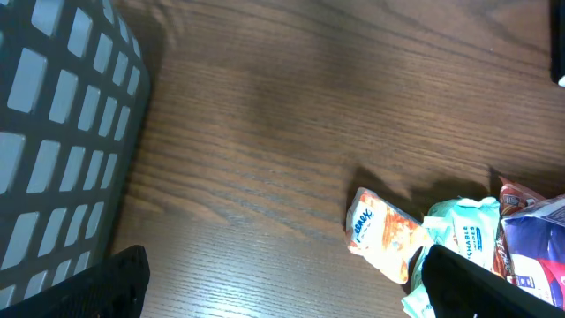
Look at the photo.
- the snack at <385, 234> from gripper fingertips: 6in
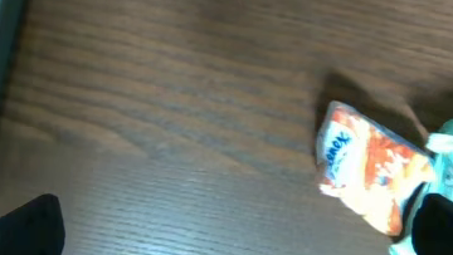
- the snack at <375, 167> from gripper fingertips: 6in
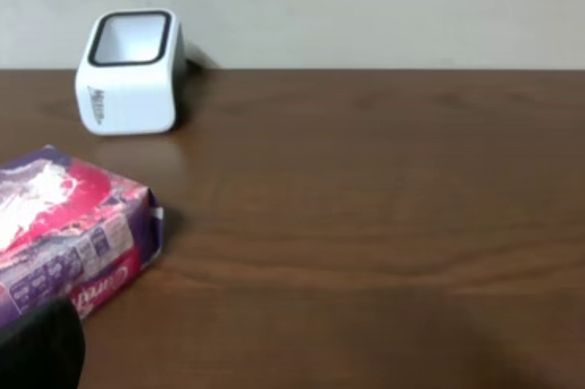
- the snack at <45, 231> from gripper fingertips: 10in
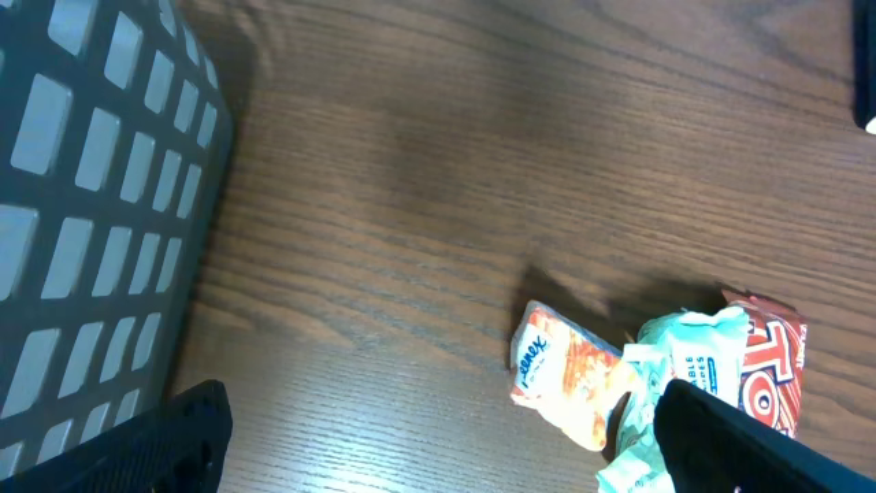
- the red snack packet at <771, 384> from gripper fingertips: 9in
